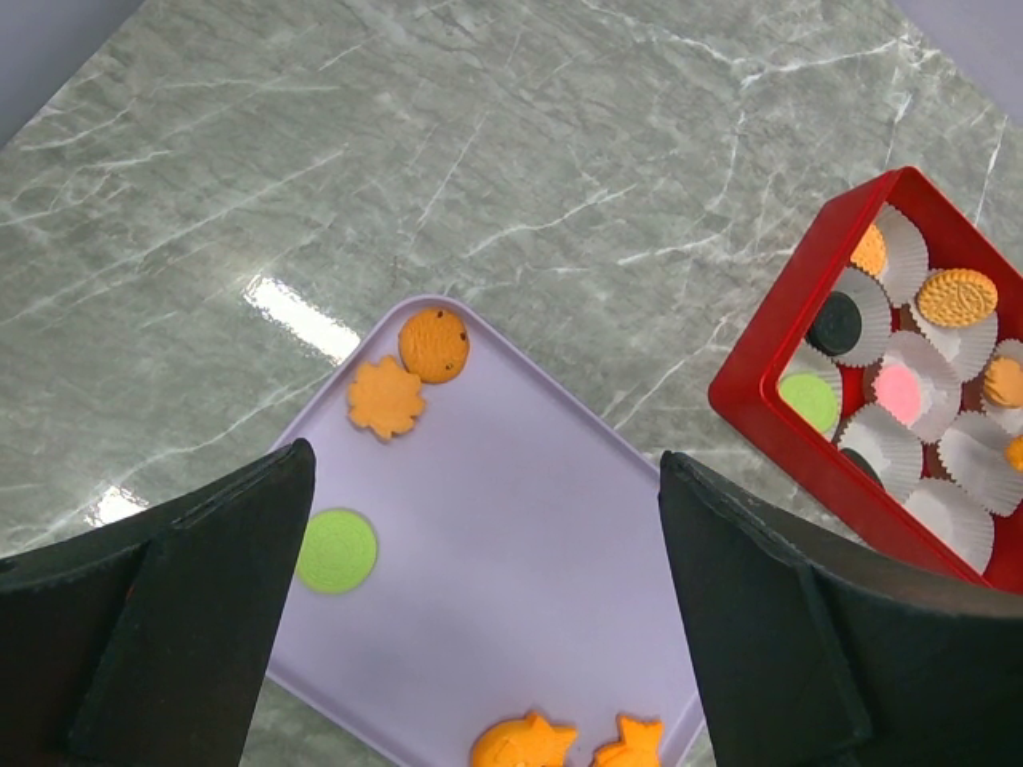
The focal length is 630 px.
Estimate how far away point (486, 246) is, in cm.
38.6
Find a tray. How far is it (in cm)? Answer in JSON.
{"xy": [517, 595], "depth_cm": 36.8}
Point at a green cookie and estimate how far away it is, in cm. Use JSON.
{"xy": [339, 544], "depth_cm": 33.9}
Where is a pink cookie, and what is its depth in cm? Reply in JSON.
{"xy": [897, 387], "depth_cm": 45.2}
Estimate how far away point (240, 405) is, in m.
0.338
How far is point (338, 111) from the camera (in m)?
0.368
